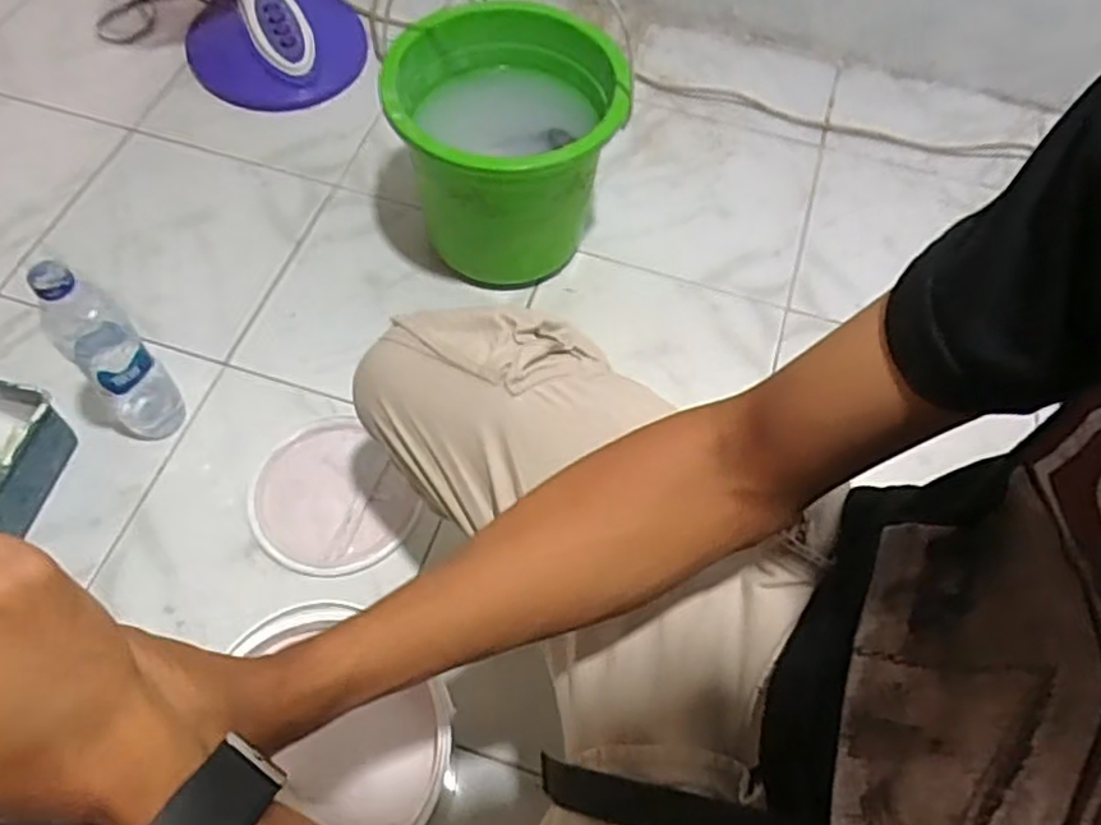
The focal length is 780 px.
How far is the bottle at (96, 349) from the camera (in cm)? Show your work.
Edge pixels: (40, 260), (171, 438)
Real size: about 20.8 cm
Size in the image = sqrt((171 - 40)^2 + (438 - 260)^2) = 221 px
Depth = focal length * real size / size in the image = 780 * 20.8 / 221 = 73.4 cm
